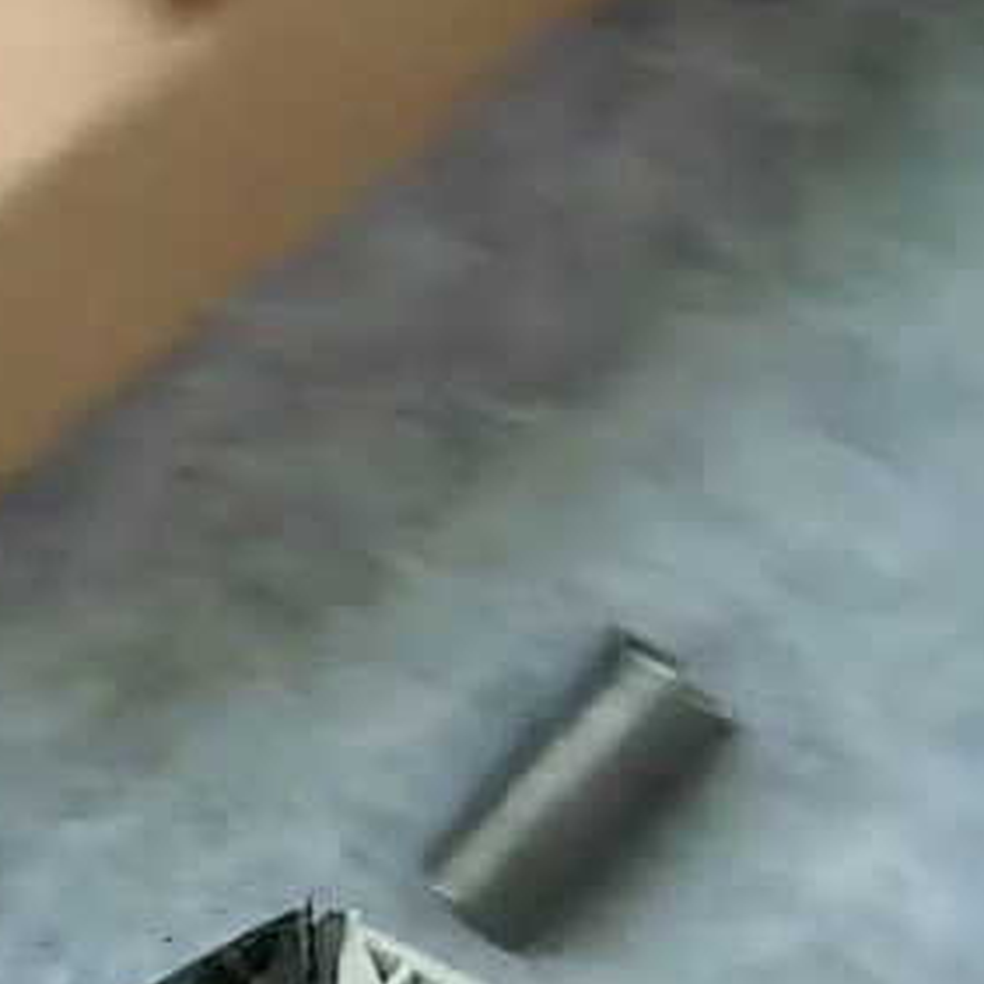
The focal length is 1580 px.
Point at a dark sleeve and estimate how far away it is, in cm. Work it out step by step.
Pixel: (579, 789)
Edge pixels: (469, 925), (682, 674)
Size in pixels = sqrt((682 - 469)^2 + (925 - 674)^2) = 329 px
Real size ≈ 3.4 cm
Depth = focal length * real size / size in pixels = 1580 * 3.4 / 329 = 16.3 cm
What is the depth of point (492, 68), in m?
0.17
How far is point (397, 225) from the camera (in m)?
0.18
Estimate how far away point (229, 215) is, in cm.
15.8
